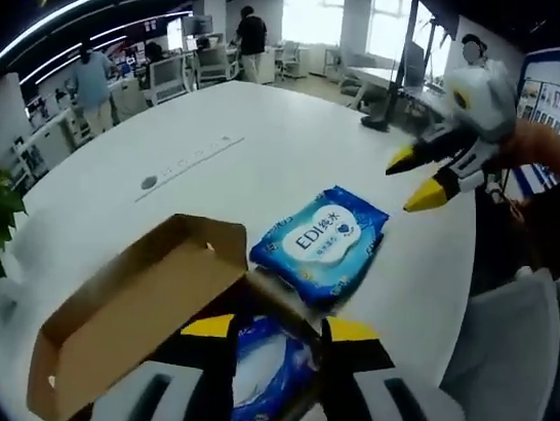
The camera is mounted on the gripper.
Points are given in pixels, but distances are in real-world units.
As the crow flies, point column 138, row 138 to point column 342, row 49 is 4.2 m.
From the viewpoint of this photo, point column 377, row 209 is 0.3 m away.
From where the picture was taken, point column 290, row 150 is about 0.5 m away.
